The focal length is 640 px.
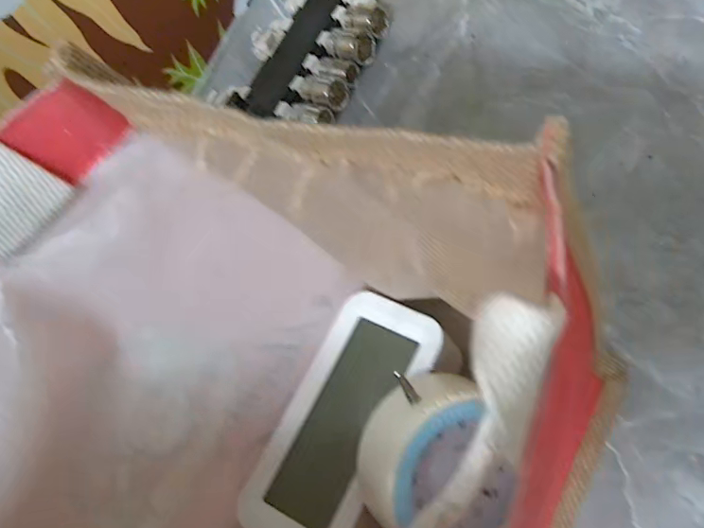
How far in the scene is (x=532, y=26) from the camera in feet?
1.644

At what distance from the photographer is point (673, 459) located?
0.319 meters

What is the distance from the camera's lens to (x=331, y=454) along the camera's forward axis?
0.359 metres

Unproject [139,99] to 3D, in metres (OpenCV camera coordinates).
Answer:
(-0.073, -0.056, 0.268)

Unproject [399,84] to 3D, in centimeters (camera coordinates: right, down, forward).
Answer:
(4.3, -13.7, 53.7)

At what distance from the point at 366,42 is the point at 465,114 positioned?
117mm

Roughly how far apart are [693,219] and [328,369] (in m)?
0.242

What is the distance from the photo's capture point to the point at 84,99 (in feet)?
0.917

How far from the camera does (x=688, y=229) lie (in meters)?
0.368

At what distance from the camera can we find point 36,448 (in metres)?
0.289

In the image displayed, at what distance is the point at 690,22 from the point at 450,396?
332mm

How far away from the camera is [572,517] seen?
329 millimetres

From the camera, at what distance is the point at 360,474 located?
1.106ft

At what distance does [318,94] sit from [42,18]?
223 mm

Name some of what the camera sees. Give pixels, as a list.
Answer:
- white rope handle (511, 343)
